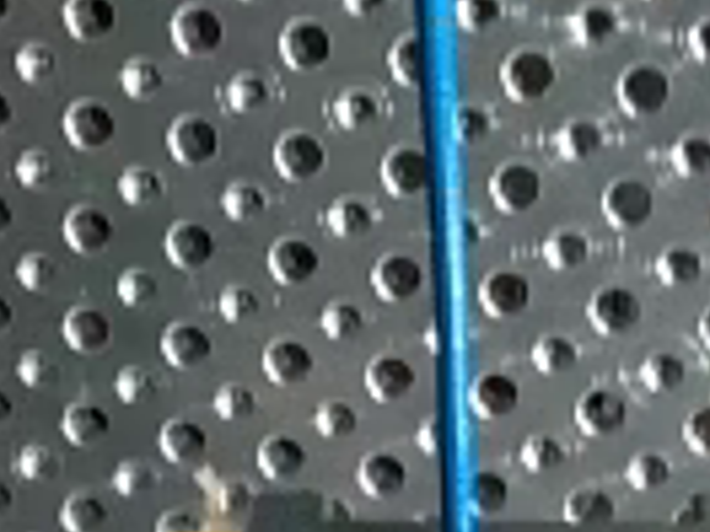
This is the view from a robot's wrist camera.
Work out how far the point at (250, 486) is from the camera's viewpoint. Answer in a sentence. The camera is separated from the point at (250, 486) by 31.7 cm.
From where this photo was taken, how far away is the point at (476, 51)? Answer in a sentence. The estimated depth of the point at (476, 51) from the camera is 28.1 cm.
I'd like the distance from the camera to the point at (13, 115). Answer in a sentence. The point at (13, 115) sits 30.7 cm from the camera.
